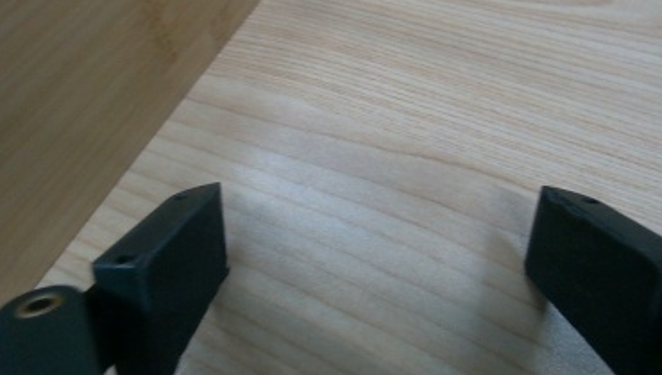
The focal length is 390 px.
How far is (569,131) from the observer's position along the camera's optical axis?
0.119m

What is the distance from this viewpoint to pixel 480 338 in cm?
9.1

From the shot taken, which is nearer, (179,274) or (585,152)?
(179,274)

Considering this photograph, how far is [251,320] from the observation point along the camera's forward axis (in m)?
0.095

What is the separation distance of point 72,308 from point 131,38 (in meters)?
0.075

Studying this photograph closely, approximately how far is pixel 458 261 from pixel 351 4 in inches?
4.14

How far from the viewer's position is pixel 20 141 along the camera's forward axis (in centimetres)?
8.5

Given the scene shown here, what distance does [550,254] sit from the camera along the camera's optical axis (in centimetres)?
8.1

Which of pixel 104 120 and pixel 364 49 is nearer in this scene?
pixel 104 120

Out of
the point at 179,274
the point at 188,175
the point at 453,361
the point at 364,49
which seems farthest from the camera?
the point at 364,49

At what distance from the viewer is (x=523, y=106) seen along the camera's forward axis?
0.124m

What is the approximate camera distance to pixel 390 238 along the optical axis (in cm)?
10.4

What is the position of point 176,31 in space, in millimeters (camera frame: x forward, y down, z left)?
(117, -47, 46)

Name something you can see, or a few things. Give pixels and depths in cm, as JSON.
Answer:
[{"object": "box wall", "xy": [58, 111], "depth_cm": 9.1}]

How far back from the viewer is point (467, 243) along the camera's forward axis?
4.04 inches

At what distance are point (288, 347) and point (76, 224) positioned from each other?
6.7 cm

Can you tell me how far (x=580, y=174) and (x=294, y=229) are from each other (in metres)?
0.084

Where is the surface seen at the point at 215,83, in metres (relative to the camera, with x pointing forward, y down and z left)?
(0.132, -0.035, 0.039)
